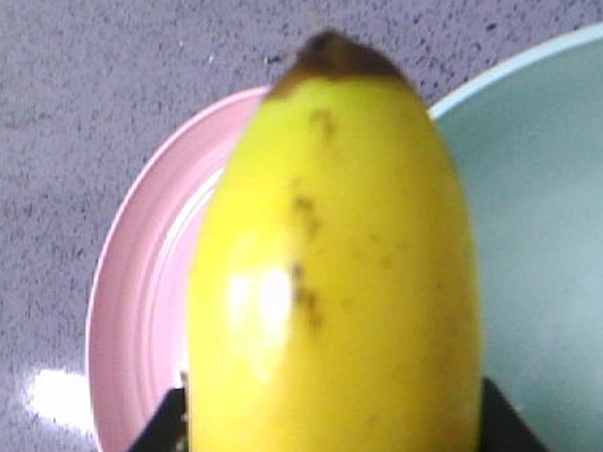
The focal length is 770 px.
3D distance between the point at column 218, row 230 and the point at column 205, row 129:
286 millimetres
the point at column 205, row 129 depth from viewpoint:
367 millimetres
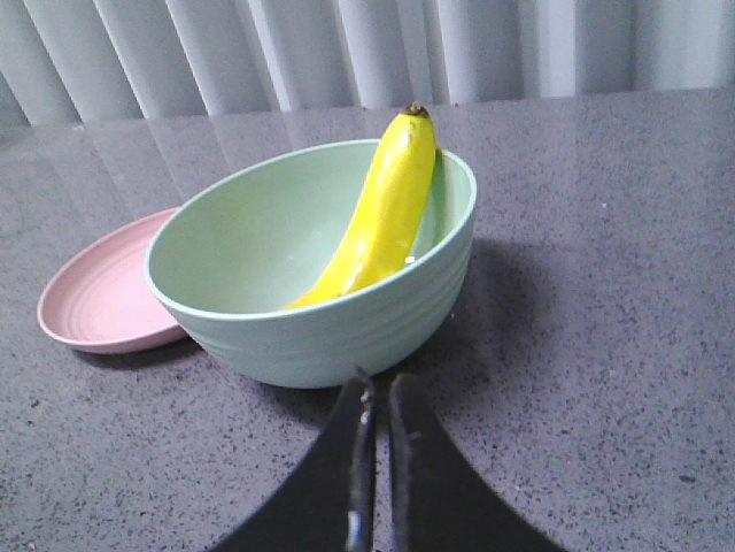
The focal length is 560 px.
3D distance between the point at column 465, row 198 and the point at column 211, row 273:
178 millimetres
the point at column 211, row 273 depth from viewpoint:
382 millimetres
